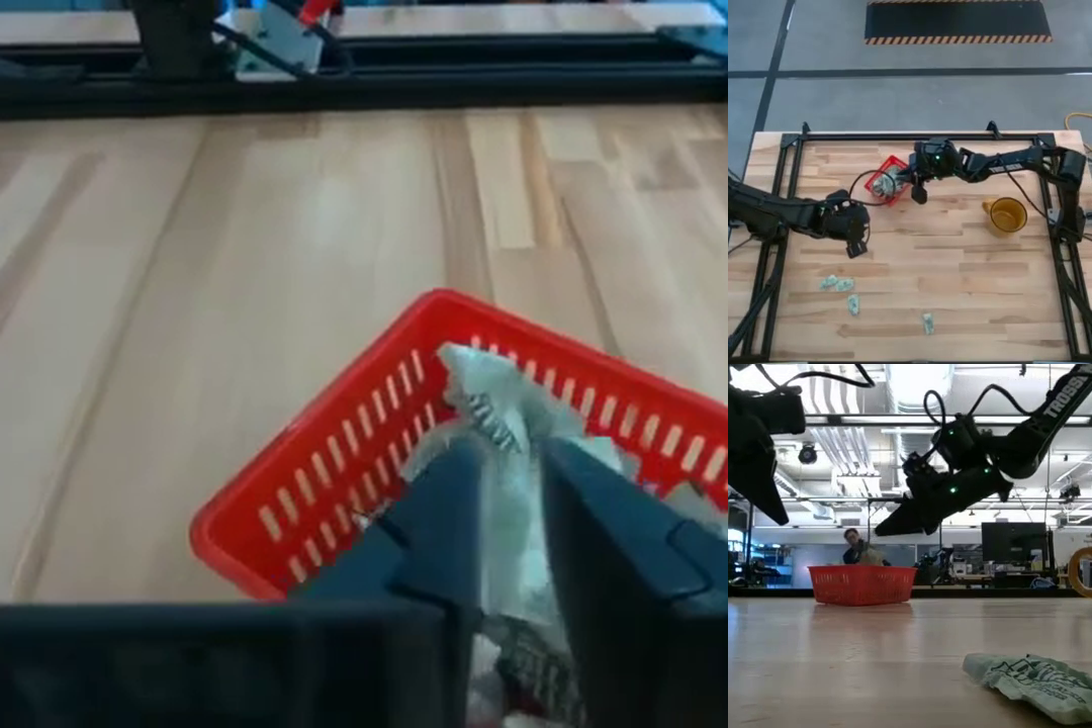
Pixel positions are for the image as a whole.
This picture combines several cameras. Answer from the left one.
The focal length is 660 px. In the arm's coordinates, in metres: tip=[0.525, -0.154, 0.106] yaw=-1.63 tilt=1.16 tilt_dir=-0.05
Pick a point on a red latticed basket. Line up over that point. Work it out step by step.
Red latticed basket: pixel (706, 476)
Where the gripper would land: (510, 637)
Offset right in the picture ~ 0.067 m
Offset up in the picture ~ 0.062 m
Picture right, in the arm's axes = (cos(yaw), sin(yaw)) = (cos(-1.63), sin(-1.63)) = (-0.059, -0.998)
Picture up, in the arm's axes = (-sin(yaw), cos(yaw)) = (0.998, -0.059)
Move = offset right * picture right + offset up * picture up = 0.067 * (-0.059, -0.998) + 0.062 * (0.998, -0.059) = (0.058, -0.071) m
Target = tip + move = (0.525, -0.154) + (0.058, -0.071) = (0.583, -0.225) m
Distance to move = sqrt(0.058**2 + (-0.071)**2) = 0.092 m
Lined up before moving (within 0.02 m)? 0.092 >= 0.02, so no
